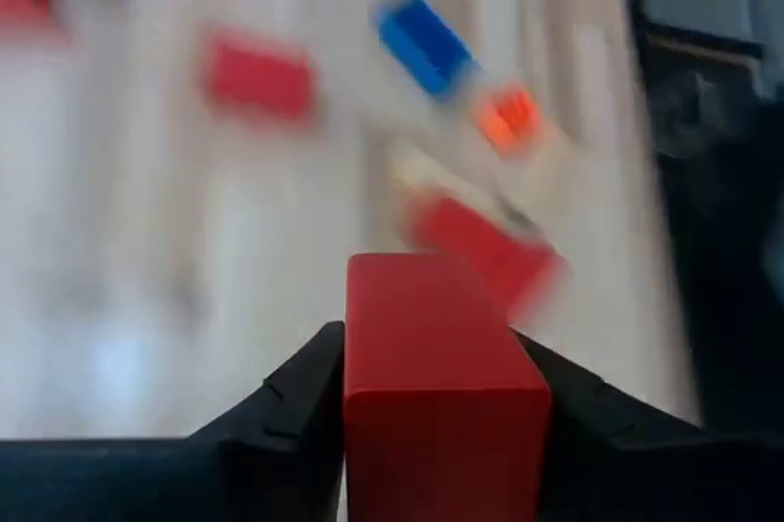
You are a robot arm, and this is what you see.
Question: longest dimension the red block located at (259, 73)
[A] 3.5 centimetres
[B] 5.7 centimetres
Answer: B

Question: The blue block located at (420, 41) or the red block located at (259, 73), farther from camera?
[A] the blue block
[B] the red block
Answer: A

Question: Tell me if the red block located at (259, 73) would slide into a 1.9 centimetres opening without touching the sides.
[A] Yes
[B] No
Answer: B

